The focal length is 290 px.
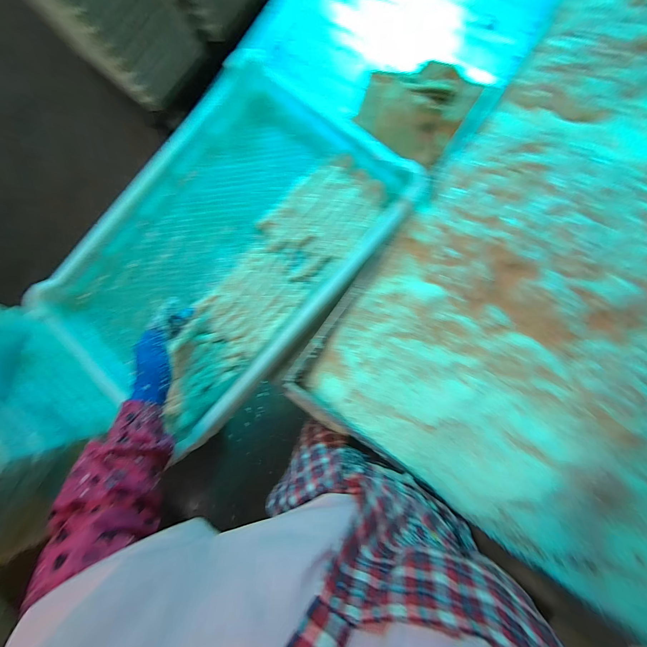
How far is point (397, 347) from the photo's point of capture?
0.47 m

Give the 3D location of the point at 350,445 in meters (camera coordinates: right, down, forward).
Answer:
(0.043, 0.191, 0.448)

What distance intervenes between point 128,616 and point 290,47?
0.89 meters

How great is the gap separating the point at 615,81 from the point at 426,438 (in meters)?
0.59

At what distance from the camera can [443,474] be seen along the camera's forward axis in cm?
41.4

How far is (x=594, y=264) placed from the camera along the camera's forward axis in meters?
0.38

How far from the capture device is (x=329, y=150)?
49.2cm

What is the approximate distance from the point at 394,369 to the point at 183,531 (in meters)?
0.34

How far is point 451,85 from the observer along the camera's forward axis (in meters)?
0.49

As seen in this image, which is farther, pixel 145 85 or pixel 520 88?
pixel 145 85

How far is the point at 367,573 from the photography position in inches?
8.63

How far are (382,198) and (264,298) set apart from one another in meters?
0.25

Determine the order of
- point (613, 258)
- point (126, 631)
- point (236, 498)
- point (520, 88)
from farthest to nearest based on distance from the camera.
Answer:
point (236, 498) → point (520, 88) → point (613, 258) → point (126, 631)

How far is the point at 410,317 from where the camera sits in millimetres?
464

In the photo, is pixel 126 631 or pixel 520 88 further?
pixel 520 88

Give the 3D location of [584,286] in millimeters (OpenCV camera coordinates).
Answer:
(350, -50, 386)

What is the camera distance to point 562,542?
397 mm

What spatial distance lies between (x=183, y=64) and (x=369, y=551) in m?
1.95

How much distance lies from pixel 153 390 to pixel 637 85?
2.679 feet

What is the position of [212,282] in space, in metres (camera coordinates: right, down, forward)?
(-0.195, -0.072, 0.505)

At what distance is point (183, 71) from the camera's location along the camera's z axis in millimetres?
1393

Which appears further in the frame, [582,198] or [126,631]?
[582,198]

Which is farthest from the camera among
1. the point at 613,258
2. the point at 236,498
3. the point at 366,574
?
the point at 236,498
